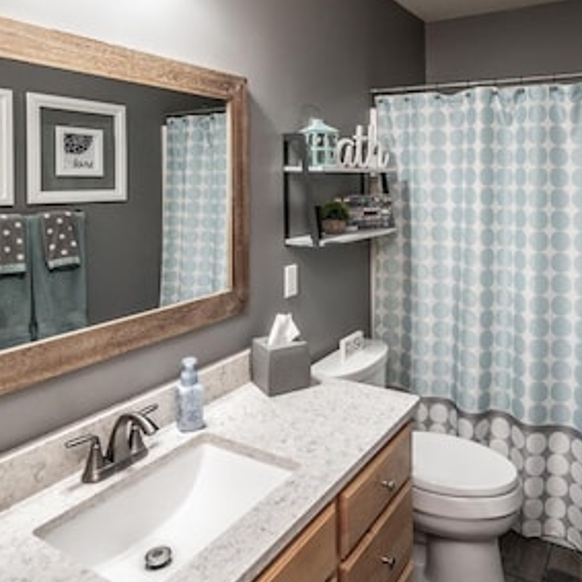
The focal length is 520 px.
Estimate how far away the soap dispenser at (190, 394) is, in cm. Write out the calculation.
Edges: (186, 356), (191, 432)
True span ~ 20.6 cm
Span in pixels = sqrt((191 - 186)**2 + (432 - 356)**2) = 76 px
Depth = focal length * true span / span in pixels = 520 * 20.6 / 76 = 140.9 cm
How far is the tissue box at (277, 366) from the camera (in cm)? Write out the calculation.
Edges: (250, 365), (311, 365)
True span ~ 19.6 cm
Span in pixels = 311 - 250 = 61 px
Depth = focal length * true span / span in pixels = 520 * 19.6 / 61 = 167.1 cm
